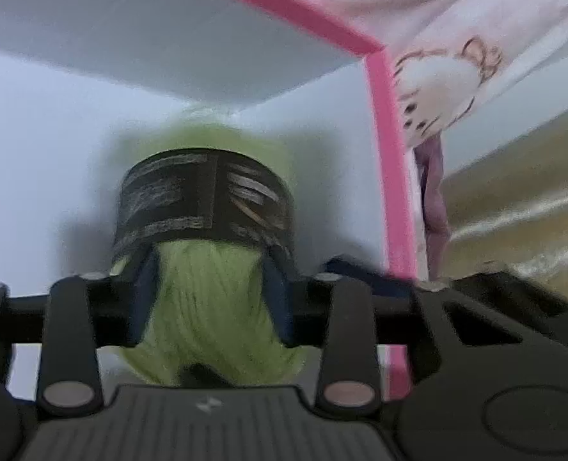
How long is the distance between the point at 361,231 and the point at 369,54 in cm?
8.0

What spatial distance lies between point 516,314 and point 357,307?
0.307 ft

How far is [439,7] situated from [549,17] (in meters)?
0.094

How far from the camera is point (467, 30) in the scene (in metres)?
0.245

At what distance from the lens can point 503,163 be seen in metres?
0.724

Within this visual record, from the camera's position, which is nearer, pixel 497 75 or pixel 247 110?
pixel 247 110

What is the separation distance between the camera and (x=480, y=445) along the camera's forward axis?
5.5cm

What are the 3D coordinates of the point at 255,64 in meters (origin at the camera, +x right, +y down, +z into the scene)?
(-0.012, -0.075, 0.210)

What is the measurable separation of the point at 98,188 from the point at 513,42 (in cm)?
25.6

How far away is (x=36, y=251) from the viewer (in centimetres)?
18.3

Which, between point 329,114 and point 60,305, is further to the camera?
point 329,114

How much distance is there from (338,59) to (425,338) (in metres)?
0.158

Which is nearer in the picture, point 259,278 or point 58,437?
point 58,437

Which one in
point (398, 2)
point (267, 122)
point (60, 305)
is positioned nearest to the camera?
point (60, 305)

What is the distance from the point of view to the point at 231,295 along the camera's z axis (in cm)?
14.3

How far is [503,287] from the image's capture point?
0.168m

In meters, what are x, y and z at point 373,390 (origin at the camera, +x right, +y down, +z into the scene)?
(0.014, 0.024, 0.069)

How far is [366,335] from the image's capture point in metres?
0.085

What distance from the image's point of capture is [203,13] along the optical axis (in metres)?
0.169

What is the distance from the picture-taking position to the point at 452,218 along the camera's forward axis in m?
0.684

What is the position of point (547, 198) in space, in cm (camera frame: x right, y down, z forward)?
(36.2, -2.9, 58.9)

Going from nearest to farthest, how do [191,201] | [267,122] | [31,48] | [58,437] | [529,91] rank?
[58,437], [191,201], [31,48], [267,122], [529,91]

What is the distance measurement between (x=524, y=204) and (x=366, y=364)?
2.057ft
